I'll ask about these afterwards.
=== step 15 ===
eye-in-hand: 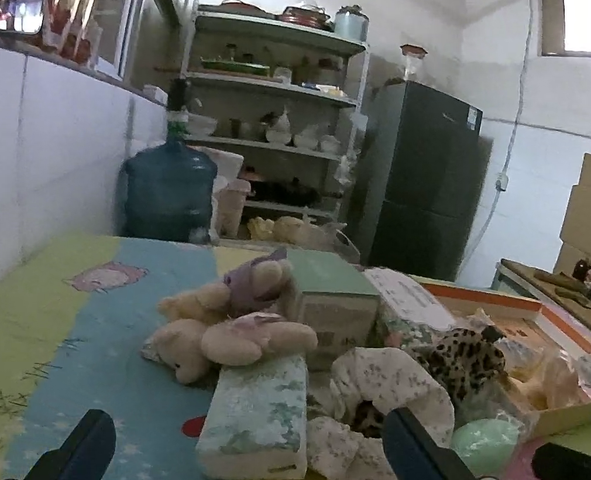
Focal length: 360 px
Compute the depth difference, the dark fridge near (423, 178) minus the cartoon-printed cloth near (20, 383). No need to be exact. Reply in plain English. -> Depth-wise, the dark fridge near (423, 178) exceeds the cartoon-printed cloth near (20, 383) by 1838 mm.
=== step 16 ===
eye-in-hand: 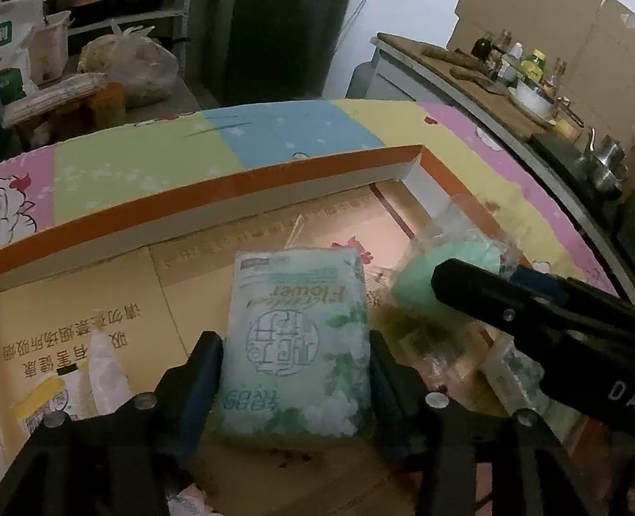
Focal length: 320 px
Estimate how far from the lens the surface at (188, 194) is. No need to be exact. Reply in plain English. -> The distance between the lens and the surface at (188, 194) is 140 mm.
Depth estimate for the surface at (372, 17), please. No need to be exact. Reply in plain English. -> The image puts the surface at (372, 17) at a depth of 1432 mm.
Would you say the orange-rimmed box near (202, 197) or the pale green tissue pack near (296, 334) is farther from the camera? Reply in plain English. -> Of the pair the orange-rimmed box near (202, 197) and the pale green tissue pack near (296, 334), the one farther out is the orange-rimmed box.
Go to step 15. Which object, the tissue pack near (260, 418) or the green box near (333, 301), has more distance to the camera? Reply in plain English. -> Between the green box near (333, 301) and the tissue pack near (260, 418), the one that lies farther from the camera is the green box.
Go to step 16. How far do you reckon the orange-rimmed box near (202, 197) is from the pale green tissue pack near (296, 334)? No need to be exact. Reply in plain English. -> The vector from the orange-rimmed box near (202, 197) to the pale green tissue pack near (296, 334) has a length of 82 mm.
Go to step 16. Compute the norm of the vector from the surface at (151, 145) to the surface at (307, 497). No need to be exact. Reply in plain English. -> The surface at (151, 145) and the surface at (307, 497) are 233 mm apart.
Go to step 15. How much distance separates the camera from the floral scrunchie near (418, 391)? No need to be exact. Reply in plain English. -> From the lens, the floral scrunchie near (418, 391) is about 182 mm away.
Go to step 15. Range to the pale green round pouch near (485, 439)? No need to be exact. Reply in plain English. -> From the lens, the pale green round pouch near (485, 439) is about 163 mm away.
